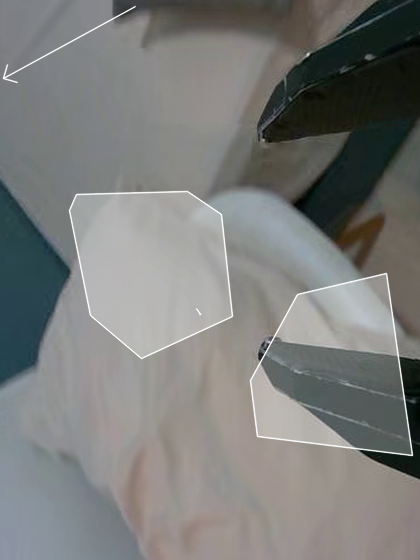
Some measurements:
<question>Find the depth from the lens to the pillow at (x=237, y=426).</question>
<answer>Approximately 474 mm</answer>
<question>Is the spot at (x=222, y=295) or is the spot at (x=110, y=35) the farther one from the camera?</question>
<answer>The spot at (x=110, y=35)</answer>
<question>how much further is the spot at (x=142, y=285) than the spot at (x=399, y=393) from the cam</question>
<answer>Approximately 516 mm</answer>
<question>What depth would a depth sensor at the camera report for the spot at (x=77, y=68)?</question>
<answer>Approximately 859 mm</answer>
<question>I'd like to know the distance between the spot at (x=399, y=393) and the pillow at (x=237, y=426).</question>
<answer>Approximately 422 mm</answer>
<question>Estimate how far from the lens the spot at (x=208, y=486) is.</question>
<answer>Approximately 474 mm</answer>
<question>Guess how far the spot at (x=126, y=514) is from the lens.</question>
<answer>Approximately 543 mm</answer>
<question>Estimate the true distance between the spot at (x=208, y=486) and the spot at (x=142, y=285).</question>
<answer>Approximately 240 mm</answer>
